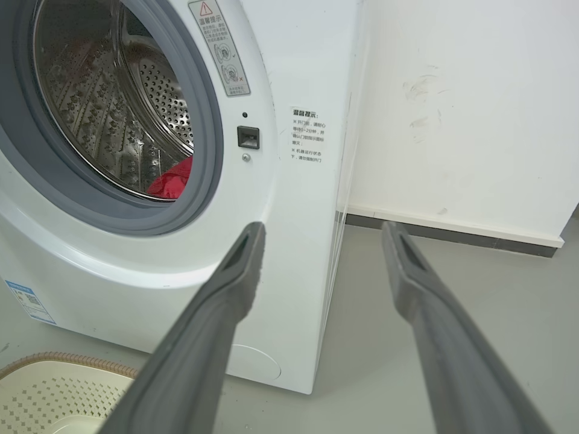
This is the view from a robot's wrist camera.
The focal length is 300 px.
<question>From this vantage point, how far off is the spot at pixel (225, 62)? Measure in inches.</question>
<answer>roughly 10.9in</answer>
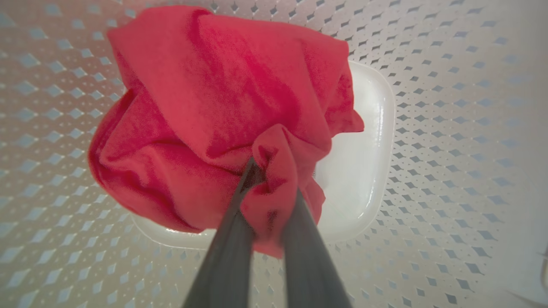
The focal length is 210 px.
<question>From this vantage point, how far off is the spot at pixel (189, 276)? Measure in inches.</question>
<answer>roughly 7.0in</answer>
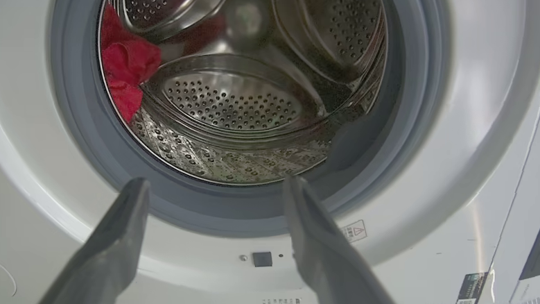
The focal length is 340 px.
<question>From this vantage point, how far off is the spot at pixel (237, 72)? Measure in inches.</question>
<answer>roughly 27.8in</answer>
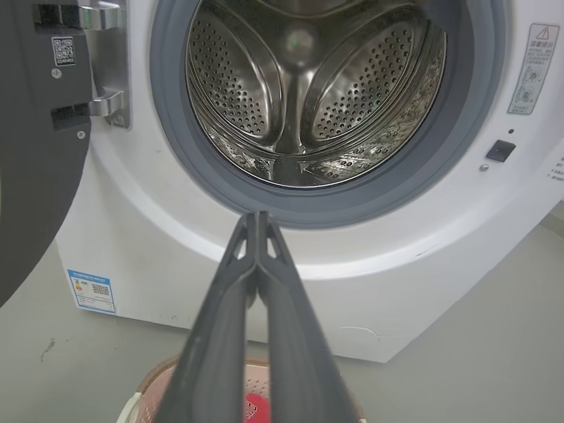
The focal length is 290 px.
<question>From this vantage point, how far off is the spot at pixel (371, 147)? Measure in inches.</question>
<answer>roughly 26.9in</answer>
